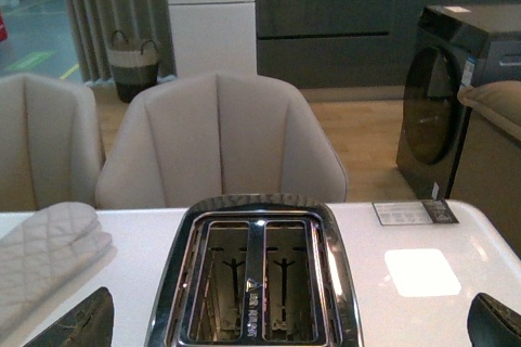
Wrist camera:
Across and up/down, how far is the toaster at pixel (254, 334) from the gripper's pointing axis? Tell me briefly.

You'd move 0.9 centimetres left and 15.4 centimetres down.

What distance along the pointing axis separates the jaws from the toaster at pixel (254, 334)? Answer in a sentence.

Only counting the approach direction, the toaster at pixel (254, 334) is forward of the fingertip plane by 13.8 centimetres.

